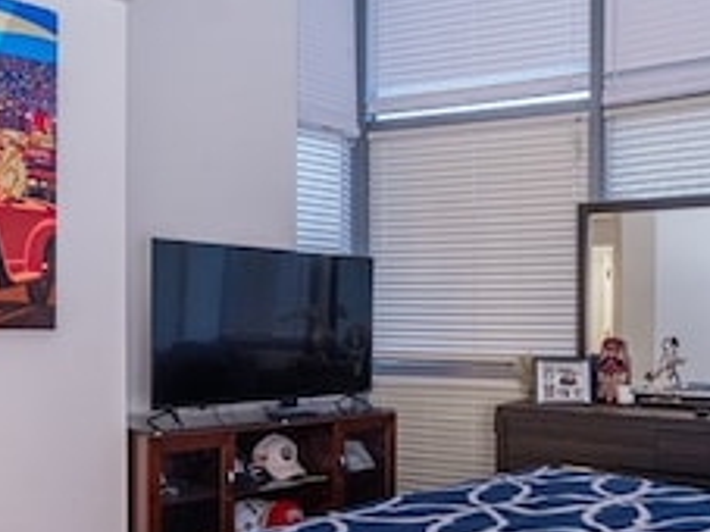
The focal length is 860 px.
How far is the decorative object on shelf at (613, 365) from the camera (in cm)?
389.8
